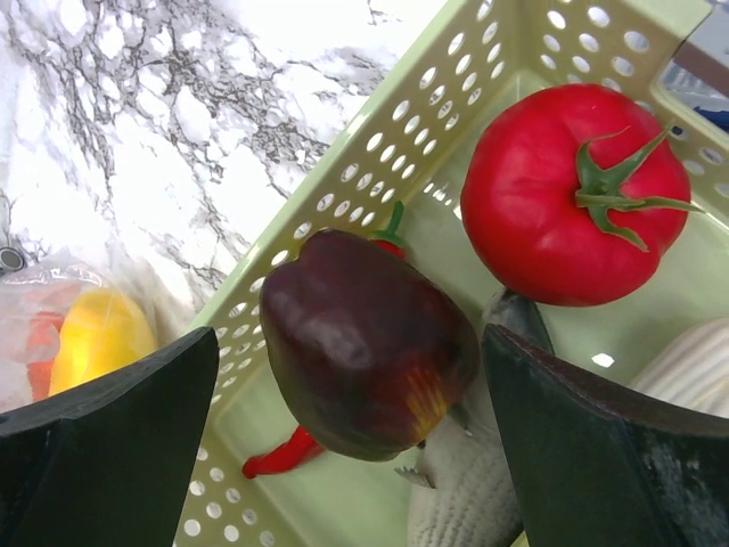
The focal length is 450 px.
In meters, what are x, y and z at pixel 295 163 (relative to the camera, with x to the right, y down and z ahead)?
(-0.042, -0.065, 0.259)

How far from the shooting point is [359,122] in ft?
0.516

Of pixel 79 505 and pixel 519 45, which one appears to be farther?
pixel 519 45

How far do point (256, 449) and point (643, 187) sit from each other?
9.38 inches

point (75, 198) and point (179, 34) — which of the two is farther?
point (75, 198)

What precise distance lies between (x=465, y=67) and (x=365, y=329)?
4.55 inches

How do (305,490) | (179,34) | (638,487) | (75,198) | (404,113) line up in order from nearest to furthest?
(638,487)
(404,113)
(305,490)
(179,34)
(75,198)

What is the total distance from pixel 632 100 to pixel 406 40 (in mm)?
122

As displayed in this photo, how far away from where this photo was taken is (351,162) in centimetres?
16.8

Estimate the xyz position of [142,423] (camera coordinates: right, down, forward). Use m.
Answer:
(-0.049, 0.032, 0.097)

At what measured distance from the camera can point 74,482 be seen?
75 mm

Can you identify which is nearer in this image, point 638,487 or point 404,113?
point 638,487

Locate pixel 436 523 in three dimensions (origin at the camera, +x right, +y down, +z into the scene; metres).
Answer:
(0.031, 0.110, 0.197)

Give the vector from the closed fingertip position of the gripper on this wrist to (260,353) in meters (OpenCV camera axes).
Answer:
(-0.053, 0.023, 0.099)

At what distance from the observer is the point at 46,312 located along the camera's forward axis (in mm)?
225

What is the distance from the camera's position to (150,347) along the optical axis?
0.267m

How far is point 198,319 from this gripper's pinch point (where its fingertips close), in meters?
0.070

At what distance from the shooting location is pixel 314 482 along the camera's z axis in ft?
0.830

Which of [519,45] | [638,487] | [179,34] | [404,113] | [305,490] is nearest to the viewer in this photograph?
[638,487]

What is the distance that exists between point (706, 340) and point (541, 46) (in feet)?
0.434

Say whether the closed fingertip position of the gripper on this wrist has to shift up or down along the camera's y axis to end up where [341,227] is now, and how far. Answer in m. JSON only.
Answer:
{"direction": "up", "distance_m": 0.042}

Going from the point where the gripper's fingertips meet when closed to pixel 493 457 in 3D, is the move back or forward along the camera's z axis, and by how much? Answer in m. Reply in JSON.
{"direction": "forward", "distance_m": 0.035}

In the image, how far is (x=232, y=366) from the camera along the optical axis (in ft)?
0.764

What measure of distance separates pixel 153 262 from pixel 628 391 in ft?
0.931

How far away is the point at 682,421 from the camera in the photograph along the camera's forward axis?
0.219 feet

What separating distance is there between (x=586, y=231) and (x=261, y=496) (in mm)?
223

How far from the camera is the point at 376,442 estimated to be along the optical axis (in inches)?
5.46
